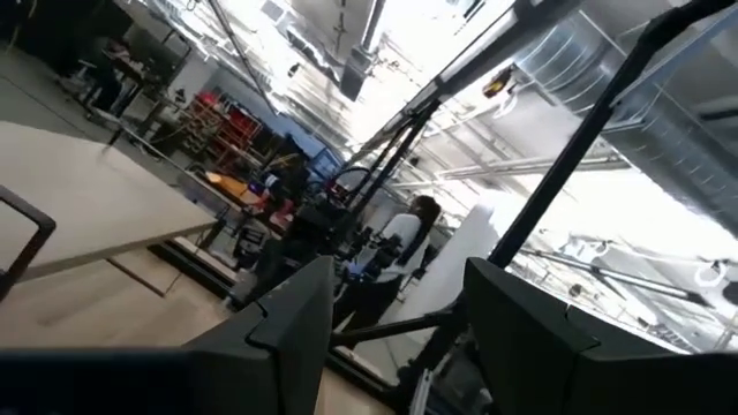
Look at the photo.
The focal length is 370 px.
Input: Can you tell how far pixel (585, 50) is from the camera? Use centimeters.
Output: 200.8 centimetres
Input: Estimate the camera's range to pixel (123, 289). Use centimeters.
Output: 53.4 centimetres
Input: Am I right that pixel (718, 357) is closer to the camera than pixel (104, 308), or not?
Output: Yep
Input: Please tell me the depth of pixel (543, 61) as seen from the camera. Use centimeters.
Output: 212.7 centimetres
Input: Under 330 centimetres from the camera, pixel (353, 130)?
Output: Nope
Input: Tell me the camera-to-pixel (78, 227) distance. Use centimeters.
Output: 28.2 centimetres
